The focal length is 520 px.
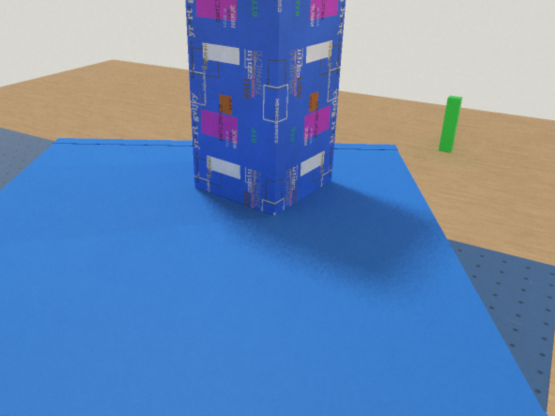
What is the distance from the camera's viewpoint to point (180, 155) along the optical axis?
43.0cm

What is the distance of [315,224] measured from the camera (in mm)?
329

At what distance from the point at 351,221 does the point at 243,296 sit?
0.10 metres

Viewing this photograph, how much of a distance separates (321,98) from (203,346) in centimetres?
18.7

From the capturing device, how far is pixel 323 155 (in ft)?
1.21

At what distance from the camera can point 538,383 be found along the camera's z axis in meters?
0.59

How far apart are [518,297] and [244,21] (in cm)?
60.4

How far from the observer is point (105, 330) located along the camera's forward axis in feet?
0.77

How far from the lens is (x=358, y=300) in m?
0.26

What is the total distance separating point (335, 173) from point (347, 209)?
0.06m

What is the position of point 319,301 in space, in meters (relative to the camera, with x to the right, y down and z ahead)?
(0.021, 0.046, 0.259)

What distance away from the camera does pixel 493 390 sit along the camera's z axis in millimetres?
212

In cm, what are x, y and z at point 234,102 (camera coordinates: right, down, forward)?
(-2.7, -6.5, 32.3)

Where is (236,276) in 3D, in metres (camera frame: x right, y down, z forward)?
(-0.022, 0.036, 0.276)

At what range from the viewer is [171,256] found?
29.2 cm

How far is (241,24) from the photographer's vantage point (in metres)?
0.30

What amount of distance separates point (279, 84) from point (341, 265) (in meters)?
0.11
